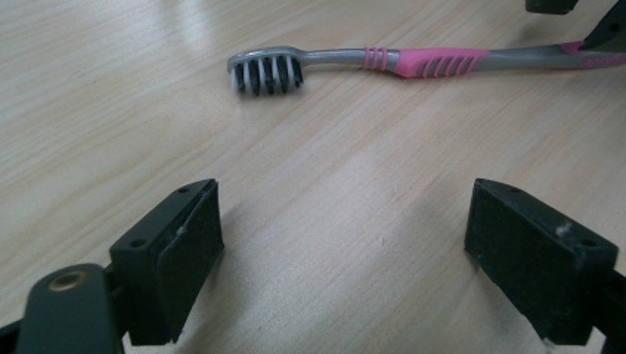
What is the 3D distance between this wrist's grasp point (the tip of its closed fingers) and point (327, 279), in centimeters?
2.9

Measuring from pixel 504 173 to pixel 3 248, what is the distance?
0.565 feet

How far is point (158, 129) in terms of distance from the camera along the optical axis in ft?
0.41

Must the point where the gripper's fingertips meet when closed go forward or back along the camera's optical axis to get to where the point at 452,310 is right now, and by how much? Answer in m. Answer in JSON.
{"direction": "back", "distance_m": 0.019}

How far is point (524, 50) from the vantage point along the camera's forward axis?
13.4 centimetres

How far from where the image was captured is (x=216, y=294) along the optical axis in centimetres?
9.7

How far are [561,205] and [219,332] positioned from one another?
121mm

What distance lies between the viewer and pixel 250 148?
0.12 metres

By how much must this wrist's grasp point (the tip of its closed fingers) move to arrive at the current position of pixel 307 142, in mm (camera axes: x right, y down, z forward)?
(-12, -21, 10)

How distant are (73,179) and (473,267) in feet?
0.46

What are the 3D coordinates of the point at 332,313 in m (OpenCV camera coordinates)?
(0.006, 0.040, 0.094)

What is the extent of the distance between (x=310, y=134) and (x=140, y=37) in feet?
0.32

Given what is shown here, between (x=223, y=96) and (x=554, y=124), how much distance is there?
135 mm

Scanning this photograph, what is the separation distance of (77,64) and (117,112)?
37mm

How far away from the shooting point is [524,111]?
5.17 inches

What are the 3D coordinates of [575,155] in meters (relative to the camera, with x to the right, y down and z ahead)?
(0.100, -0.008, 0.121)

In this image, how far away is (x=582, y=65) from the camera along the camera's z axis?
0.14 meters

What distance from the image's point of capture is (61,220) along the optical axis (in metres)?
0.11

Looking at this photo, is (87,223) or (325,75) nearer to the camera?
(87,223)

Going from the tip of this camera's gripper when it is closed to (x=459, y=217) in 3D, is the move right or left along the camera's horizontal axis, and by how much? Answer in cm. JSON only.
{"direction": "right", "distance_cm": 4.0}

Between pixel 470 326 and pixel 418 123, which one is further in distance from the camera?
pixel 418 123

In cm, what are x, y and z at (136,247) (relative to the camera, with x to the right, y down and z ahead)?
(-3.4, 1.3, 6.1)

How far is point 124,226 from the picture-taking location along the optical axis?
107 millimetres

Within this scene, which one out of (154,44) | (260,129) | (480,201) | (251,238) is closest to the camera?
(480,201)

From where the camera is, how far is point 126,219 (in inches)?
4.25

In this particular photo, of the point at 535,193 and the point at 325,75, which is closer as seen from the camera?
the point at 535,193

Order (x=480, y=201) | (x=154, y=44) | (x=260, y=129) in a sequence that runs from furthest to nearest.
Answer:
(x=154, y=44)
(x=260, y=129)
(x=480, y=201)
